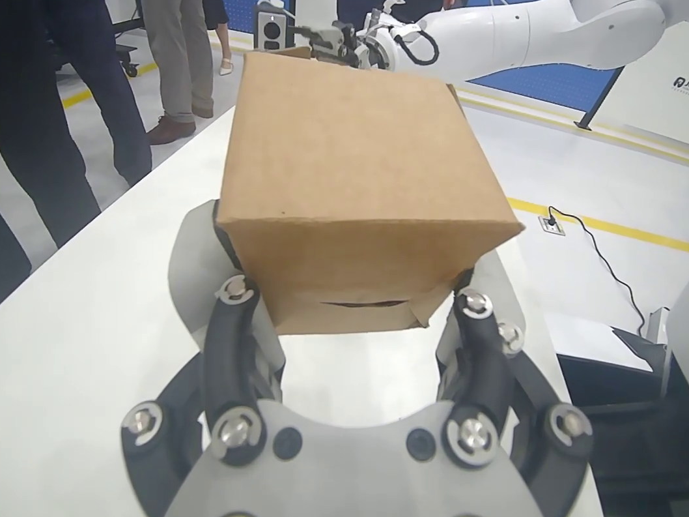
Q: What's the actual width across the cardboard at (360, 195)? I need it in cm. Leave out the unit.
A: 8.0
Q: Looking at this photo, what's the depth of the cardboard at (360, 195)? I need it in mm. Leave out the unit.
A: 80
